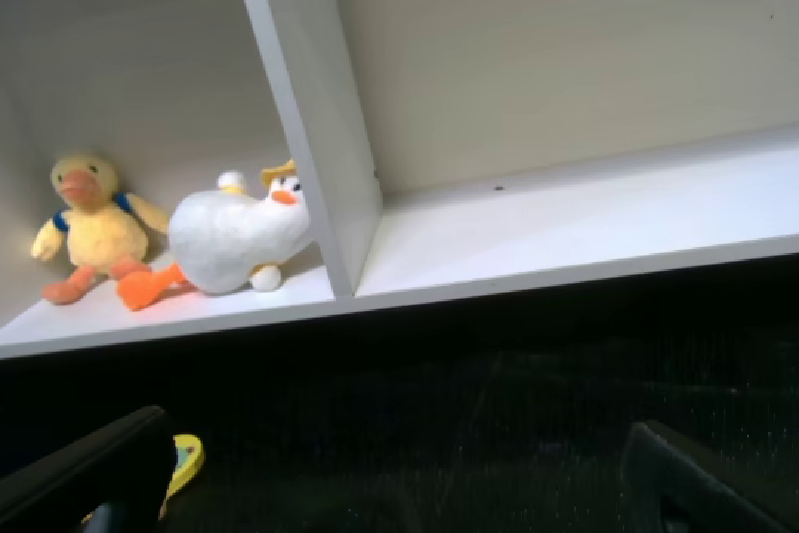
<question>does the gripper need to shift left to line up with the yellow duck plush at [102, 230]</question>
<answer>yes</answer>
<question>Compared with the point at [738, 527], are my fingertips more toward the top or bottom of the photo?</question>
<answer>top</answer>
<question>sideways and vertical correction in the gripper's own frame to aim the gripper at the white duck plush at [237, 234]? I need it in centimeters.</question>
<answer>12.0 cm left, 6.3 cm down</answer>
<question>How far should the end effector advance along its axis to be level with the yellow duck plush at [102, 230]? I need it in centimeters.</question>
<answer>approximately 31.3 cm</answer>
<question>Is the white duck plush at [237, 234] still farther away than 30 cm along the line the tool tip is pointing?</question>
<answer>no</answer>
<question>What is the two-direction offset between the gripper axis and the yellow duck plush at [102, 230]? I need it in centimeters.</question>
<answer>27.2 cm left, 9.6 cm down</answer>
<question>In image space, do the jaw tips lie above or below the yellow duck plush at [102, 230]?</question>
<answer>below</answer>
